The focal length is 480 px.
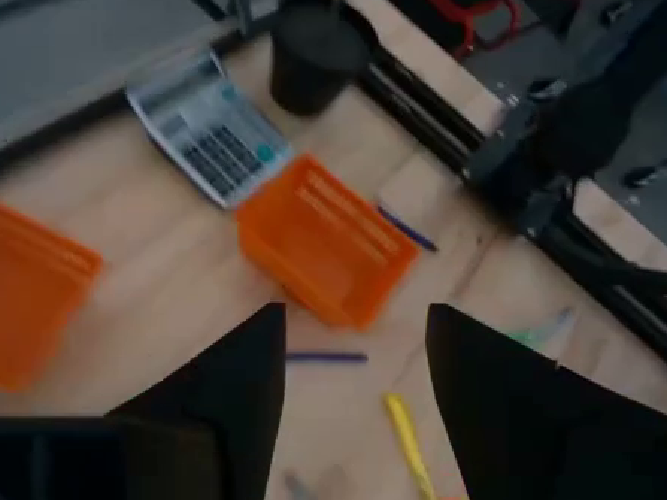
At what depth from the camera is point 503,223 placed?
0.62 meters

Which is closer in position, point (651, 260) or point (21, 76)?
point (651, 260)

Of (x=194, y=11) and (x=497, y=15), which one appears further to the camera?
(x=497, y=15)

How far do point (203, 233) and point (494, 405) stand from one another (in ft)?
1.38

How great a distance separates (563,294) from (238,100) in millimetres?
452

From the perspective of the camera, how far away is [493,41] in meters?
2.19

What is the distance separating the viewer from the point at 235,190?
1.592 ft

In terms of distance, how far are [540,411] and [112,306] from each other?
405 millimetres

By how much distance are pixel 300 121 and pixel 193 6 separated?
1.45 meters

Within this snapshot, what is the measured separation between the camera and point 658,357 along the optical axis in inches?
24.19

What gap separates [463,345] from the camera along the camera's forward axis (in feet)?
0.28

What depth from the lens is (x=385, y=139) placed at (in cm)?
61.3

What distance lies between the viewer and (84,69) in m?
1.43

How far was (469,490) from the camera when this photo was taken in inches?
3.41

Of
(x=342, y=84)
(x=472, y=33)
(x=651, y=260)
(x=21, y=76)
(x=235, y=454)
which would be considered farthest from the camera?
(x=472, y=33)

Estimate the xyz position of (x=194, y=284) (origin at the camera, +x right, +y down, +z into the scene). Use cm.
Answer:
(-12.8, 3.2, 44.1)

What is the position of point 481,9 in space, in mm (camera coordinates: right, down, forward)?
(593, -967, 1943)

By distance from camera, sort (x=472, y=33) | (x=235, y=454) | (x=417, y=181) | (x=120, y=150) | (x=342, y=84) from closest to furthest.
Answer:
(x=235, y=454) → (x=120, y=150) → (x=342, y=84) → (x=417, y=181) → (x=472, y=33)

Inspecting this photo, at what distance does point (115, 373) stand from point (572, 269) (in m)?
0.54

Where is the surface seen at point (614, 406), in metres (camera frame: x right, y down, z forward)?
(0.037, 0.021, 0.064)

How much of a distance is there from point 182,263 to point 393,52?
44.1 centimetres

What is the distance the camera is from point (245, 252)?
46.7 centimetres
